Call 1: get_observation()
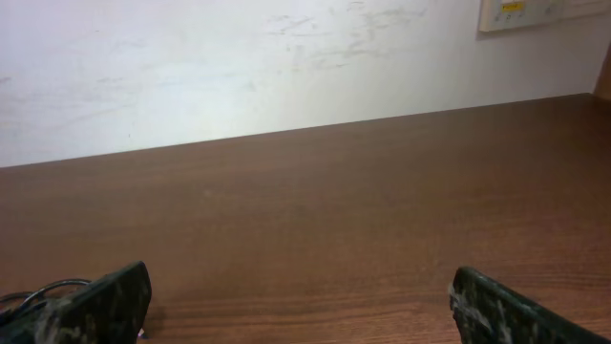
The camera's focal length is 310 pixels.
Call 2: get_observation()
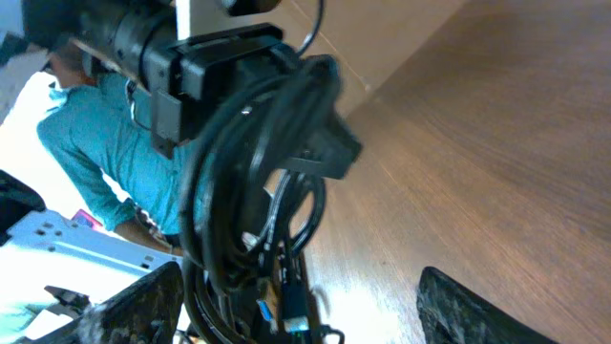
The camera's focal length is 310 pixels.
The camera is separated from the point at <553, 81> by 0.401 meters.
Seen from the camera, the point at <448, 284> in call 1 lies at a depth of 0.275 meters.
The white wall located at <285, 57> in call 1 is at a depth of 0.552 meters.
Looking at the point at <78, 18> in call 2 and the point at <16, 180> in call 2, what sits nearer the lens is the point at <78, 18> in call 2.
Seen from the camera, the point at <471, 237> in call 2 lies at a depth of 0.344 meters.
